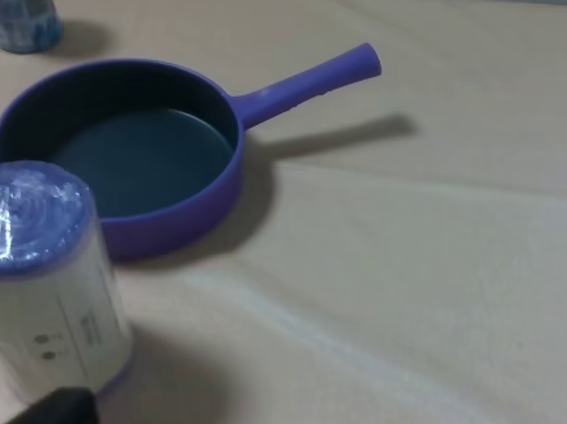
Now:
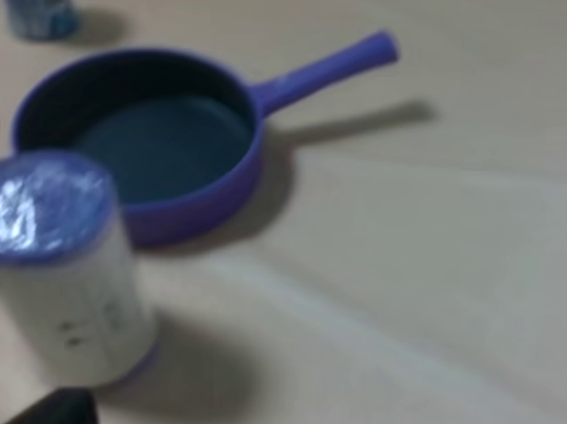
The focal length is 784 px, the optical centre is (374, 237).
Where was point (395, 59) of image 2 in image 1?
[378, 72]
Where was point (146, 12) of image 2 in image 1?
[130, 24]
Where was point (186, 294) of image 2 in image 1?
[164, 307]
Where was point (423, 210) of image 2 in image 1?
[404, 225]
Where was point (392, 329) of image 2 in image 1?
[372, 344]
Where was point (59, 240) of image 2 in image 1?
[36, 252]
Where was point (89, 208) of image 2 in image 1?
[67, 220]
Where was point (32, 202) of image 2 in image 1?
[9, 214]
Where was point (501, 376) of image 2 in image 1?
[479, 391]
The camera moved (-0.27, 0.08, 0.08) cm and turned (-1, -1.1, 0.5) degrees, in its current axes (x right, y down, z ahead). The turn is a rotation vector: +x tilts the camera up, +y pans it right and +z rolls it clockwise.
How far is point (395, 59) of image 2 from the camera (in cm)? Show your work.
Match in image 1: (378, 72)
Lens distortion: small
With the camera's turn undone = (378, 72) rotated by (1, 1.1, -0.5) degrees = (392, 58)
Disparity in x = 392 − 395 = -3 px, too small to triangulate
Depth by eye ≈ 51.6 cm
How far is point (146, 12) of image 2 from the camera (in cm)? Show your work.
Match in image 1: (130, 24)
Lens distortion: small
With the camera's turn undone = (130, 24) rotated by (1, 1.1, -0.5) degrees = (143, 13)
Disparity in x = 143 − 146 = -3 px, too small to triangulate
Depth by eye ≈ 59.4 cm
